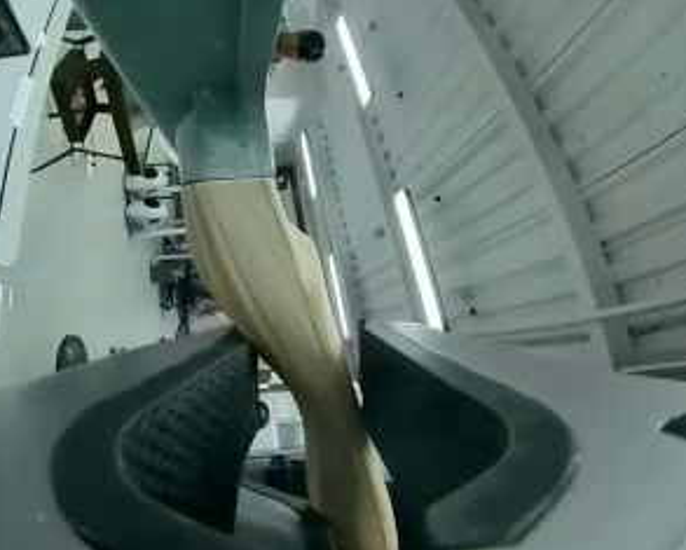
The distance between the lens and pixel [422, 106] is 2.99 meters.
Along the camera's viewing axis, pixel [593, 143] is 1.62 meters out.
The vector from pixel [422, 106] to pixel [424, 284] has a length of 1.61 meters.
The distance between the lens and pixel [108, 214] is 2.73 meters.
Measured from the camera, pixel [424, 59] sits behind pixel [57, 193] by 0.92 meters.
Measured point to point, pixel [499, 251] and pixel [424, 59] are 1.79 meters apart.
